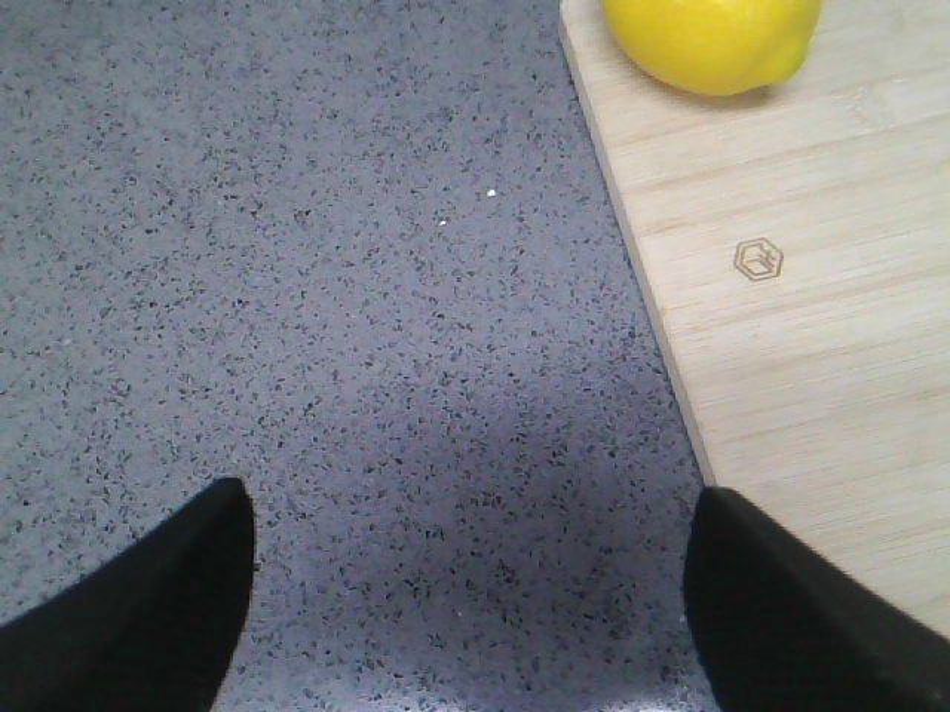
* **the lemon lateral offset:** Right 0.085 meters.
* **end effector to the lemon axial:** 0.166 meters.
